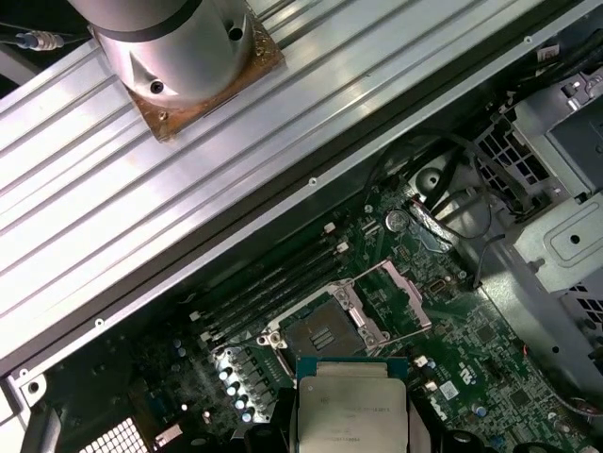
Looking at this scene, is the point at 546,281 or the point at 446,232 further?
the point at 446,232

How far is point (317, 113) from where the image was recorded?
38.2cm

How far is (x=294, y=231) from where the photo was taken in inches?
13.43

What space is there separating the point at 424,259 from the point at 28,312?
0.40m

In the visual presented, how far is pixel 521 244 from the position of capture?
25.1 centimetres

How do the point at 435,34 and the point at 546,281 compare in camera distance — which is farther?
the point at 435,34

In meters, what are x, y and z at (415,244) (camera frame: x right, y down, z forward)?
(0.103, 0.013, 0.337)

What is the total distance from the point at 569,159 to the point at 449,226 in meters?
0.12

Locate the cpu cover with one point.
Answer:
(412, 299)

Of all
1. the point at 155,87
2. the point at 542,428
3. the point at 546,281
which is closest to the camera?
the point at 546,281

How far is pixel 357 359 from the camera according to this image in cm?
16.3

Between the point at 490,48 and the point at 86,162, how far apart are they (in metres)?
0.38

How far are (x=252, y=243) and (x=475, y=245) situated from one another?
0.676 feet

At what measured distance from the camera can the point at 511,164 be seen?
0.30 m

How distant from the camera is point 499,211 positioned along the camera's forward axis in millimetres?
348

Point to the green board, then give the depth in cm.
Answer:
(489,359), 32.0 cm

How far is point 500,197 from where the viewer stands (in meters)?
0.33

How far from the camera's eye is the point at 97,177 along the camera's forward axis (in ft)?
1.28

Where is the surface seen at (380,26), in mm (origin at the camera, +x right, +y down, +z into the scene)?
(82, -213, 390)
